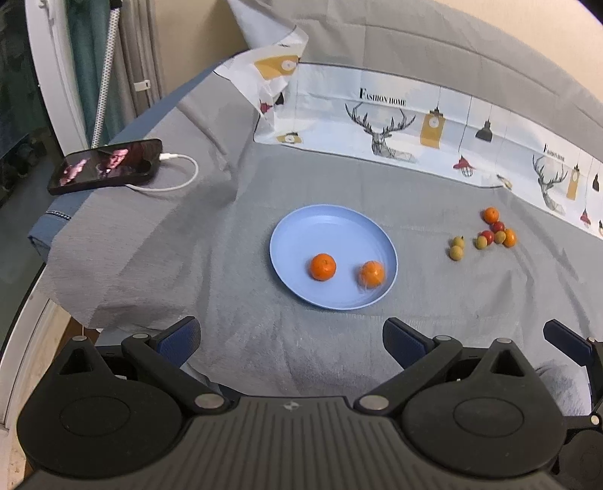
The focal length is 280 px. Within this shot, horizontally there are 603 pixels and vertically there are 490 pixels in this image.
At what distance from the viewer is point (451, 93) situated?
1.869ft

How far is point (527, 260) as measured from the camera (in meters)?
0.46

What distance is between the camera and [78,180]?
0.843 ft

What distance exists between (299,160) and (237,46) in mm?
530

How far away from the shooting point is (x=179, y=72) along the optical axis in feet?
2.70

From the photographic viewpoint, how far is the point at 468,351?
0.274 ft

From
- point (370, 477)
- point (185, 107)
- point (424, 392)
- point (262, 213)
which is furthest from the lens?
point (262, 213)

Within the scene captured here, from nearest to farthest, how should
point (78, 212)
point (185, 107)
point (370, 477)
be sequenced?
1. point (370, 477)
2. point (78, 212)
3. point (185, 107)

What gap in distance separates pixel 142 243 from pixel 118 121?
717 mm

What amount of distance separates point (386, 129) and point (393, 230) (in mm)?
358

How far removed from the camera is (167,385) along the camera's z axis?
2.53 inches

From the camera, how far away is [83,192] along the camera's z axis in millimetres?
259

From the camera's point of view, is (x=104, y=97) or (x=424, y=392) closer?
(x=424, y=392)

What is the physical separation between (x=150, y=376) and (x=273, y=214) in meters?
0.43

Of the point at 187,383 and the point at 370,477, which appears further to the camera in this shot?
the point at 187,383

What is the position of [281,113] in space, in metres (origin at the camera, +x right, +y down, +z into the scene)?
(-0.035, -0.371, 0.690)

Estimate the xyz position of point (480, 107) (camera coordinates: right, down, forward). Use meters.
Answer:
(0.509, -0.393, 0.568)

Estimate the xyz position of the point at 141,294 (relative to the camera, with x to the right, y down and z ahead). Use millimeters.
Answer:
(-153, 42, 250)

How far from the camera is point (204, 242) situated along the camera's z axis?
1.287ft

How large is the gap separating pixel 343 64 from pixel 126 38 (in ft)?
2.10

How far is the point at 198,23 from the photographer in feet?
2.19

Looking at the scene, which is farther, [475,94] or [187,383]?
[475,94]

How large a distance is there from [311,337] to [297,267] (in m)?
0.11
